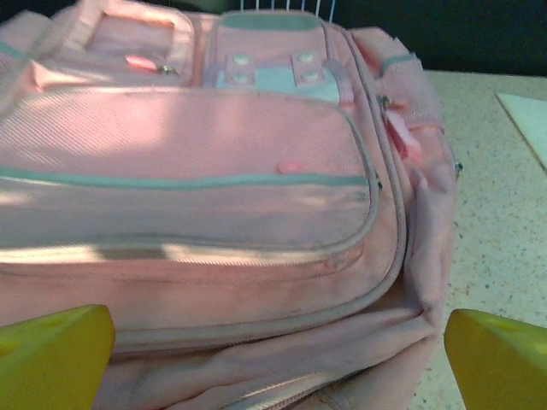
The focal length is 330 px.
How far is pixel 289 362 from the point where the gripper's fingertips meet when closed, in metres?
0.058

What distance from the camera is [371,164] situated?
0.198m

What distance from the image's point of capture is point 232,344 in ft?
0.480

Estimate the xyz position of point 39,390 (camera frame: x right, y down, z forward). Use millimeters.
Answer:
(-48, 38, 67)

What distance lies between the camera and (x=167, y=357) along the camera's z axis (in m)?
0.149

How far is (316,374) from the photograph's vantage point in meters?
0.131

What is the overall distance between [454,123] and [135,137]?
0.314m

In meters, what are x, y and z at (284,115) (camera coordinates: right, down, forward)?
(0.007, -0.060, 0.225)

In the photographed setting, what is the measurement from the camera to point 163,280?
6.09 inches

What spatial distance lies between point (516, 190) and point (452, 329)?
0.251 m

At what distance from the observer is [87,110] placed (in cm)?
21.5

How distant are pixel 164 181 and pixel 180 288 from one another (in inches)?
2.39

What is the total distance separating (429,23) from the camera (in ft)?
1.393

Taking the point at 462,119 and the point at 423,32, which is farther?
the point at 423,32

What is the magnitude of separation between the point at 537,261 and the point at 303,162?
0.181 metres

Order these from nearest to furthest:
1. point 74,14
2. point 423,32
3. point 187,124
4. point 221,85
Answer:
point 187,124 < point 221,85 < point 74,14 < point 423,32

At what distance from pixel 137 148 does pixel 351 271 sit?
0.465ft

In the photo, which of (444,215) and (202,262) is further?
(444,215)

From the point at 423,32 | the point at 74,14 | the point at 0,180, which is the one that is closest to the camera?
the point at 0,180

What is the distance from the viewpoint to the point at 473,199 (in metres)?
0.268

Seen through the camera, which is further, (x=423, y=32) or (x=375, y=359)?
(x=423, y=32)

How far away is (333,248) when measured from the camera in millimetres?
155

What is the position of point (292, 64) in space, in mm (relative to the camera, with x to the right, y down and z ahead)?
(17, -123, 291)

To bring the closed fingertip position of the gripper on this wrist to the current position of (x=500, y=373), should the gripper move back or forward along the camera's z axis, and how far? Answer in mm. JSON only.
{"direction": "back", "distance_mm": 21}

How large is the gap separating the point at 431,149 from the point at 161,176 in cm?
18.8

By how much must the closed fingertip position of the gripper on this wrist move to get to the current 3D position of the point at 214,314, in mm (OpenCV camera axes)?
(-28, 15, 55)

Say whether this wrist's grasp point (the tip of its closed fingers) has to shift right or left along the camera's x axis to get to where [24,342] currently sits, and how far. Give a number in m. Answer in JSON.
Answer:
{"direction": "left", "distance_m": 0.054}
